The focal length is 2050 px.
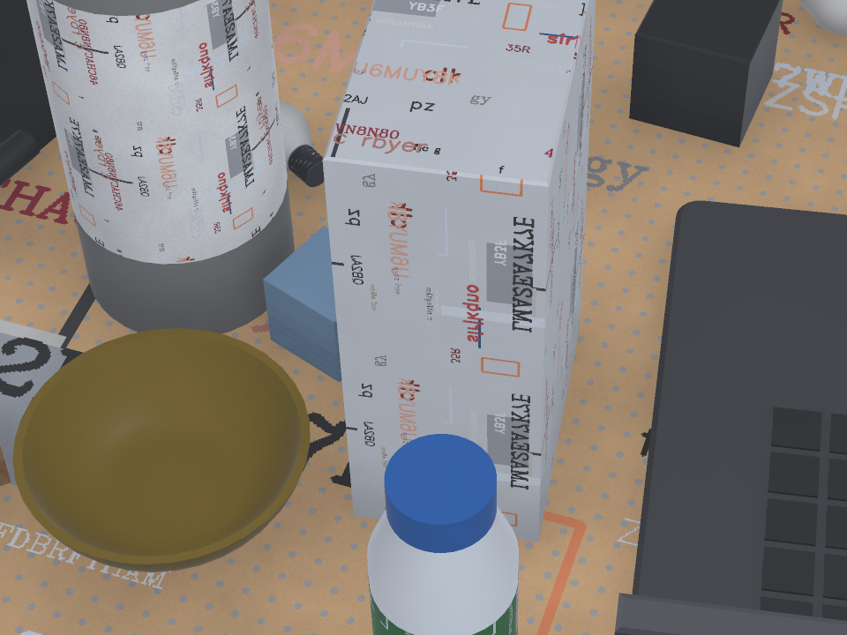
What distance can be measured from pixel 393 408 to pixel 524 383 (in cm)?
4.5

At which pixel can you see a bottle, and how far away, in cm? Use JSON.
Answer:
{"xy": [443, 545], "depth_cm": 54.1}

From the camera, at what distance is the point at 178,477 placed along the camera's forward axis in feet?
2.238

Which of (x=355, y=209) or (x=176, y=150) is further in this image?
(x=176, y=150)

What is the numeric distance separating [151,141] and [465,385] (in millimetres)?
132

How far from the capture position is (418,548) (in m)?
0.544

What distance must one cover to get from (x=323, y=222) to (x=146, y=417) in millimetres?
112

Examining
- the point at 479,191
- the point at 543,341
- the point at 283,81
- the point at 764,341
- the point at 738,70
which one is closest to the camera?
the point at 479,191

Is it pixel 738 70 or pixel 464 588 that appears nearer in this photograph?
pixel 464 588

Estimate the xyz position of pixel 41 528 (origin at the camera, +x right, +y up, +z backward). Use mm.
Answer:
(-126, -70, -675)

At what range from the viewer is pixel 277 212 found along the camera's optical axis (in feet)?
2.338

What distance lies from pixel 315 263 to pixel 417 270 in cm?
13.5

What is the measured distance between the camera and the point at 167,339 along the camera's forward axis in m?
0.690

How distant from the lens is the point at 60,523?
65.4 cm

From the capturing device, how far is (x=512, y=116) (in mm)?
558

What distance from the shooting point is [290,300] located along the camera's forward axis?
698 mm

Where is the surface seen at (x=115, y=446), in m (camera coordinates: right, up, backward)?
(-0.104, -0.044, -0.690)

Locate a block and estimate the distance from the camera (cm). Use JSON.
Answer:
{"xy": [704, 65], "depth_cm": 76.0}

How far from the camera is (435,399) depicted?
0.619 m
